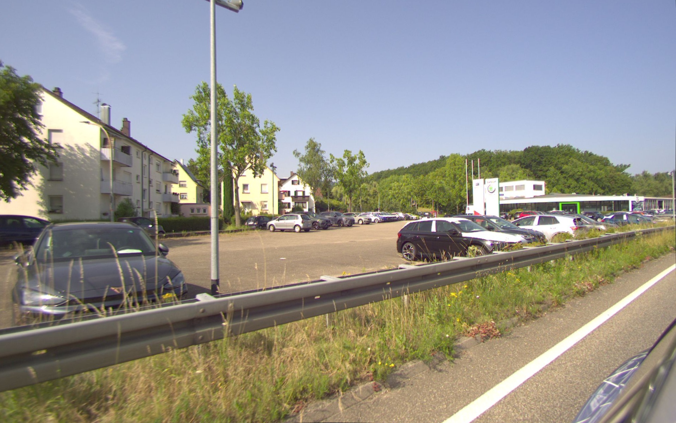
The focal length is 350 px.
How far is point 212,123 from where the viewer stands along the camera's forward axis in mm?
6333

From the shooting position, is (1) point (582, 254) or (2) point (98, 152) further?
(2) point (98, 152)

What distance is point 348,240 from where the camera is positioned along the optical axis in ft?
65.9

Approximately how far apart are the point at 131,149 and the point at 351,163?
103ft

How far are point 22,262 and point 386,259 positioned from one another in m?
9.99

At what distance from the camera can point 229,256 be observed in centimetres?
1289

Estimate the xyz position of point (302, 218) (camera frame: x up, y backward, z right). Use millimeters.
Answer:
(-840, -27522, -2449)

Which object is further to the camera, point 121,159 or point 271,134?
point 121,159

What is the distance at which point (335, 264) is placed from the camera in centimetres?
1113

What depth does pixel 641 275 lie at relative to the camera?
794 centimetres

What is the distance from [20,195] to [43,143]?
4.51 meters

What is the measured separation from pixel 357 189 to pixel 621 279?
49.1 m

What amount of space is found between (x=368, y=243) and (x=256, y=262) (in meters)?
8.05

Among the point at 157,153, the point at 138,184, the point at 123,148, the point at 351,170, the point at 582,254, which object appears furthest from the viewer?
the point at 351,170

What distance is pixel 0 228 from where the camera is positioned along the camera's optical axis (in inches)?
587

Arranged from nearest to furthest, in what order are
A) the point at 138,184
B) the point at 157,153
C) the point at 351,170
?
the point at 138,184 < the point at 157,153 < the point at 351,170

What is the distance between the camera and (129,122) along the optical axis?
43468 millimetres

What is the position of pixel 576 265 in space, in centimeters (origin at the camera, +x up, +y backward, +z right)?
(-122, -767, 534)

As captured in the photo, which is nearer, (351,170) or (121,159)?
(121,159)

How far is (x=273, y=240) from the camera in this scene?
20.0m

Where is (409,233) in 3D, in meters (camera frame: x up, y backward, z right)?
(-0.91, -12.55, 2.72)

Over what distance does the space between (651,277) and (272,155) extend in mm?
24572

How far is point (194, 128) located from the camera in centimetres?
2864
